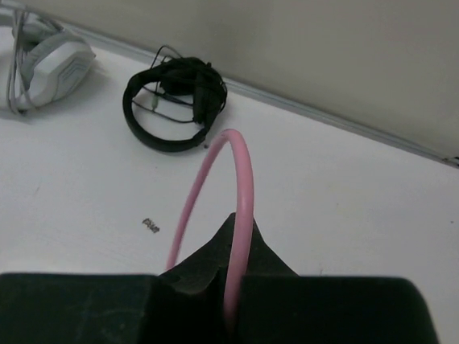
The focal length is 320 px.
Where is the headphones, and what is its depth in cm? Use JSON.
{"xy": [51, 59], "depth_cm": 46.8}
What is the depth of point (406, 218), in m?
0.553
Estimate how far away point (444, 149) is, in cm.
65.2
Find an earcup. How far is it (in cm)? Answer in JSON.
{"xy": [54, 42], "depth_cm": 47.4}
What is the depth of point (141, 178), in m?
0.498
